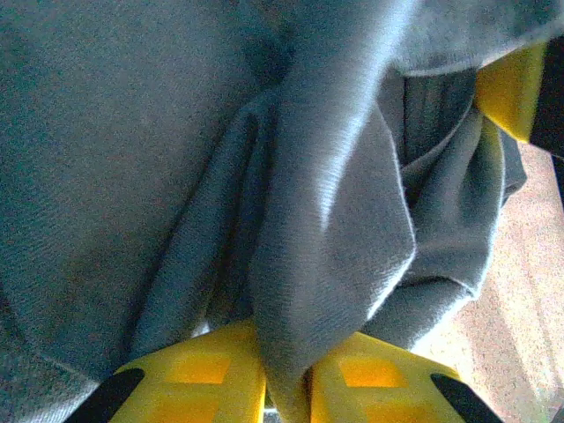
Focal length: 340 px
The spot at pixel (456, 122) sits 0.14m from the camera.
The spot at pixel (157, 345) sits 0.08m from the camera.
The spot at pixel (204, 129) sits 0.10m from the camera.
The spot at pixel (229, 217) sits 0.09m from the camera.
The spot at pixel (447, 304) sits 0.12m from the camera.
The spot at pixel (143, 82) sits 0.09m from the camera.
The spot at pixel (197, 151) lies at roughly 0.10m from the camera.
